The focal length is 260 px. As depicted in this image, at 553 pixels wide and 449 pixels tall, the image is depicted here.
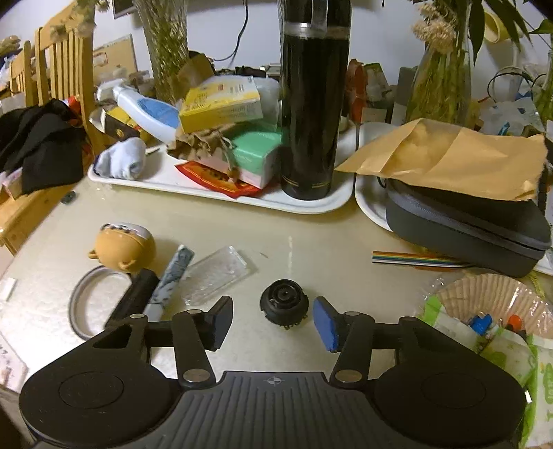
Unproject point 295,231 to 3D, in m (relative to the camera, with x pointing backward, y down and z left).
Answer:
(-0.279, -0.009, -0.023)

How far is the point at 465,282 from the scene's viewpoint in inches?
7.49

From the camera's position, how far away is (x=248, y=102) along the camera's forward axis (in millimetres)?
268

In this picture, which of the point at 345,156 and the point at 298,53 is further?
the point at 345,156

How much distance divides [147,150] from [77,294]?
284 mm

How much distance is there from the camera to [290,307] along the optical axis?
0.198 meters

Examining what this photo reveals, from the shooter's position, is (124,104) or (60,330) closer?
(60,330)

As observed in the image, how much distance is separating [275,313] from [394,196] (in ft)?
0.485

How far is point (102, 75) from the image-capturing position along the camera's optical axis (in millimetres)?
813

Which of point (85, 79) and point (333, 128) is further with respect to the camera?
point (85, 79)

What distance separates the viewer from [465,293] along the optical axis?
0.190 m

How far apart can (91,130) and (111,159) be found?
14.82 inches

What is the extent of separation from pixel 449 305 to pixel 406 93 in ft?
1.793

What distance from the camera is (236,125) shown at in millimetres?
285

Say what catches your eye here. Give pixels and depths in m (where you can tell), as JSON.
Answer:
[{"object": "small black round knob", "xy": [284, 303], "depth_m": 0.200}, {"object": "dark zip case", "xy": [467, 225], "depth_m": 0.181}, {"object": "tall black flask", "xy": [313, 104], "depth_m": 0.223}, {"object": "white tray", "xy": [221, 195], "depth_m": 0.290}, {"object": "grey stick", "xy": [171, 276], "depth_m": 0.217}, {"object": "clear plastic case", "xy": [216, 275]}]

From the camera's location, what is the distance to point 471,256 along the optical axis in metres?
0.193

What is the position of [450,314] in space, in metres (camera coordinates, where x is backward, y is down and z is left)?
(-0.184, 0.066, -0.157)

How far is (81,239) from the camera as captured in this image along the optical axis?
27.7cm
